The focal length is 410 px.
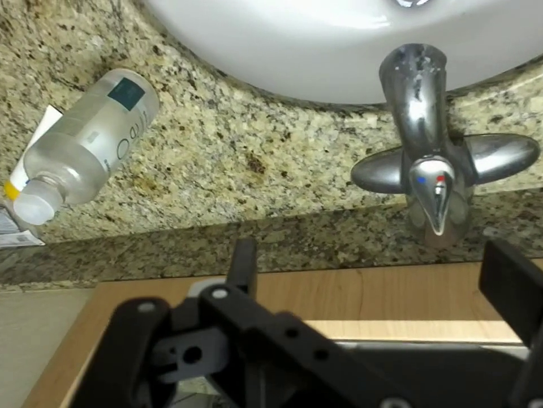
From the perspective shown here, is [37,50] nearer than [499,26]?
No

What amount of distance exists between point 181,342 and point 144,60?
1.090 ft

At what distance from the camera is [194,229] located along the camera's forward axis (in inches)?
21.13

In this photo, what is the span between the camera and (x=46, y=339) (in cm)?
53.5

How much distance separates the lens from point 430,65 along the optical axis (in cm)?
25.2

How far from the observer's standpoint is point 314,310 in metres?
0.37

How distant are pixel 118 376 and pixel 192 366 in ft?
0.11

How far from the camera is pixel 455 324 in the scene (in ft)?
1.01

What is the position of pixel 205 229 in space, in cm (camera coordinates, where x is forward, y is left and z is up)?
(52.8, 8.3, -3.3)

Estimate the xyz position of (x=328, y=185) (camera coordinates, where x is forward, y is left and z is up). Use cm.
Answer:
(43.3, -6.0, 2.0)

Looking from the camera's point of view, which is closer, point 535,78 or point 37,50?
point 535,78

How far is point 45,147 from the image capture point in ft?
1.02

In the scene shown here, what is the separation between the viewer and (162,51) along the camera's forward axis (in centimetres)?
37.3

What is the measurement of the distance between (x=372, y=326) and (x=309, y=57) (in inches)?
9.40

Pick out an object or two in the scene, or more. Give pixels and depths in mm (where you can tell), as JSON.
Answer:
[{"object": "handle", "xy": [434, 190], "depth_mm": 290}, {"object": "granite counter", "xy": [259, 169], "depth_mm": 442}, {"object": "clear bottle", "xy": [95, 136]}, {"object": "white basin", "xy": [281, 56], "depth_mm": 381}, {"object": "backsplash", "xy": [298, 244], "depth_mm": 440}, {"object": "tap", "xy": [417, 108], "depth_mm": 263}]

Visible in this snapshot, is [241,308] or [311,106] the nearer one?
[241,308]

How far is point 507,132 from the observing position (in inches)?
13.29

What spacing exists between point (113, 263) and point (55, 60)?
260 millimetres
